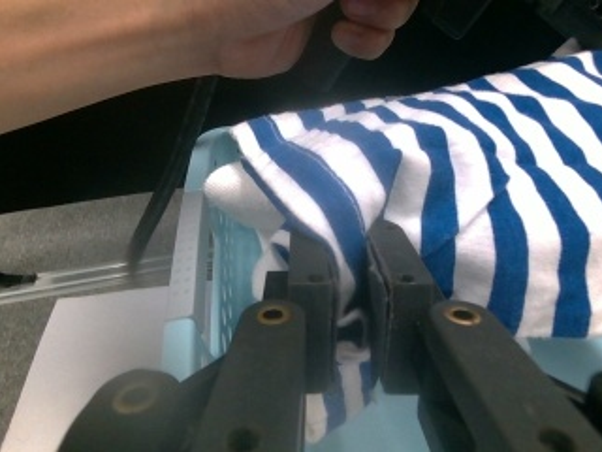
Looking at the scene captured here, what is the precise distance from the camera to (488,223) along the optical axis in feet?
0.366

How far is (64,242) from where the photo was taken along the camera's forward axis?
1310 millimetres

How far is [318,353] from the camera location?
0.079m

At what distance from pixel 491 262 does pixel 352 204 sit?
0.041 metres

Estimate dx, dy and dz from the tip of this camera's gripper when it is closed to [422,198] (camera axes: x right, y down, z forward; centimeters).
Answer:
(2.4, -1.4, 0.2)

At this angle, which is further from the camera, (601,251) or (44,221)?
(44,221)

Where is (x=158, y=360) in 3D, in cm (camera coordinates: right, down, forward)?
(-8.0, 7.6, 23.2)

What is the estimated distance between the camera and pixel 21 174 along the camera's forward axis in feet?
3.922

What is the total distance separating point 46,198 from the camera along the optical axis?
1252mm

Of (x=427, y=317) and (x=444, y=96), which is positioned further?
(x=444, y=96)

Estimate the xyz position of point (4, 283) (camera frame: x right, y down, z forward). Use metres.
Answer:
(-0.828, 0.160, 1.145)

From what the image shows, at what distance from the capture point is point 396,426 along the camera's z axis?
196 mm

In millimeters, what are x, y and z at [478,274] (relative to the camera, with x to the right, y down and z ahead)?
(48, 13, 109)

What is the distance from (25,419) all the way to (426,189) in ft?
0.751

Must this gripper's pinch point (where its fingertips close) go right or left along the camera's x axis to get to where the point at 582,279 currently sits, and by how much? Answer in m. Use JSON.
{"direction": "right", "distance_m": 0.068}

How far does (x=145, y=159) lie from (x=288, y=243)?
1206mm

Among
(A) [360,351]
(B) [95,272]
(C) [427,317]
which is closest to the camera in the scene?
(C) [427,317]

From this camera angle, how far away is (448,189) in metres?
0.115

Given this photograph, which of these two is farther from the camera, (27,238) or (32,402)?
(27,238)

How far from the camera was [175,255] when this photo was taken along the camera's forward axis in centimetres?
17.7

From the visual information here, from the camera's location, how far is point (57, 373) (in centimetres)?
22.8

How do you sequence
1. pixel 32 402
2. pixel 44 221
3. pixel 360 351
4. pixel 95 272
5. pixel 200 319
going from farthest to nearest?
pixel 44 221, pixel 95 272, pixel 32 402, pixel 200 319, pixel 360 351

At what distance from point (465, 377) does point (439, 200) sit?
67 millimetres

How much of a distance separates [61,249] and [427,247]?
1.419 m

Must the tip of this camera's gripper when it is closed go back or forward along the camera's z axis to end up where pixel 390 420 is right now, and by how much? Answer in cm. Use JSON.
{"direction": "forward", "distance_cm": 8.6}

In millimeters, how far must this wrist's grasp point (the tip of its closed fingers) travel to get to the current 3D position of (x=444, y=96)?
91

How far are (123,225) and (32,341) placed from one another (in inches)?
17.39
